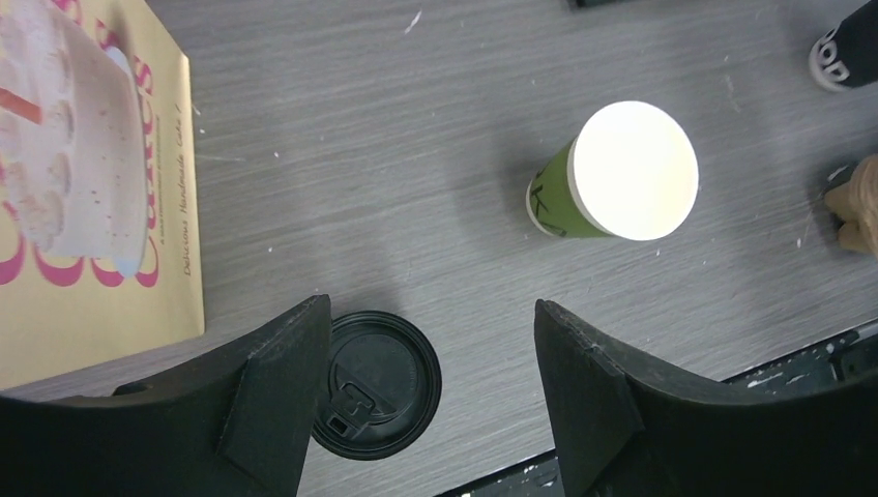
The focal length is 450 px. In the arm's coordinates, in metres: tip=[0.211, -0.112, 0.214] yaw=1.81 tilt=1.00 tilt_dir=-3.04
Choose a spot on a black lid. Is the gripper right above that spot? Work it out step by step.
Black lid: pixel (382, 387)
Going straight down, the gripper lands at: (380, 303)
Error right in the image ~ -0.002 m
Error up in the image ~ -0.055 m
Image right, in the arm's axes = (cos(yaw), sin(yaw)) = (cos(1.81), sin(1.81)) = (-0.237, 0.972)
Image up, in the arm's axes = (-sin(yaw), cos(yaw)) = (-0.972, -0.237)
Move = error right * image right + error up * image up = -0.002 * (-0.237, 0.972) + (-0.055) * (-0.972, -0.237) = (0.054, 0.011) m
New position = tip + move = (0.211, -0.112) + (0.054, 0.011) = (0.265, -0.101) m
Distance to move = sqrt(0.054**2 + 0.011**2) = 0.055 m
Lined up (within 0.02 m)? 0.055 >= 0.02, so no
